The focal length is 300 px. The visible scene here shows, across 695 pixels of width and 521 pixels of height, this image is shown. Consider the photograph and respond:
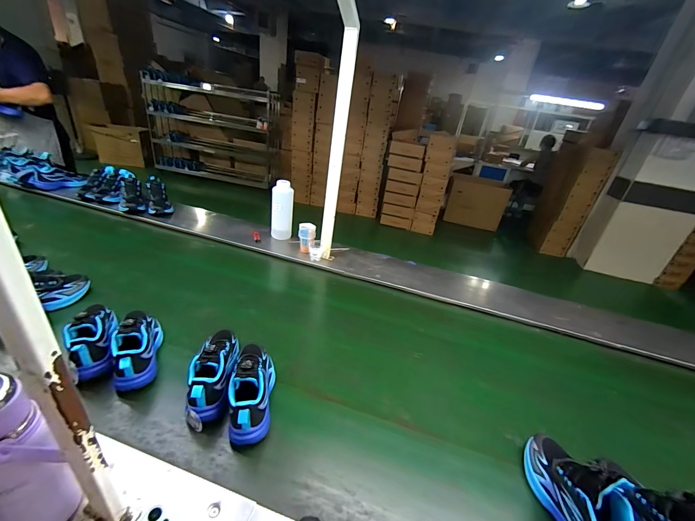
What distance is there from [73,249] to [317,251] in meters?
0.931

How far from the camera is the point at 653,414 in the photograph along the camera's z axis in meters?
0.910

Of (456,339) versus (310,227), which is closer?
(456,339)

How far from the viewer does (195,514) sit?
0.471m

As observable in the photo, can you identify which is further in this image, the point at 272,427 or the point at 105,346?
the point at 105,346

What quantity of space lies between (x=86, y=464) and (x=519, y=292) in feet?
4.658

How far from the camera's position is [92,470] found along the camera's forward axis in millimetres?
379

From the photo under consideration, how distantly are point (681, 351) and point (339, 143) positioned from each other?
1.476 m

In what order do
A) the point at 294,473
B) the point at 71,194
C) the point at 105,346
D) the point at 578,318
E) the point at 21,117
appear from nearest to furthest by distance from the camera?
the point at 294,473
the point at 105,346
the point at 578,318
the point at 71,194
the point at 21,117

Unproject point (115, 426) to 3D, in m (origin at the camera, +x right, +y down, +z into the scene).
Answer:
(-0.452, 0.324, 0.592)

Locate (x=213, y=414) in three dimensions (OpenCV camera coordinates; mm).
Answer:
(-271, 311, 613)

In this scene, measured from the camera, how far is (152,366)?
69.0 cm

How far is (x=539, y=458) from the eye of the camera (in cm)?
60.8

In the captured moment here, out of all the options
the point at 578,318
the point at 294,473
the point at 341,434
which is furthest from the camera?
the point at 578,318

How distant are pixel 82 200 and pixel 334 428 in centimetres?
167.1

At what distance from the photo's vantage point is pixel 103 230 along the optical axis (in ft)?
4.421

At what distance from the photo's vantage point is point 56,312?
0.826 m

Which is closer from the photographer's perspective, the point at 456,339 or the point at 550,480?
the point at 550,480

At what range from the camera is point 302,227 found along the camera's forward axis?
1306 millimetres

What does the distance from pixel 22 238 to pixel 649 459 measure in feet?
7.205

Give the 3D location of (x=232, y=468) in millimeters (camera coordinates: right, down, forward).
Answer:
(-211, 381, 556)

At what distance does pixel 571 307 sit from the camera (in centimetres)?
118.0
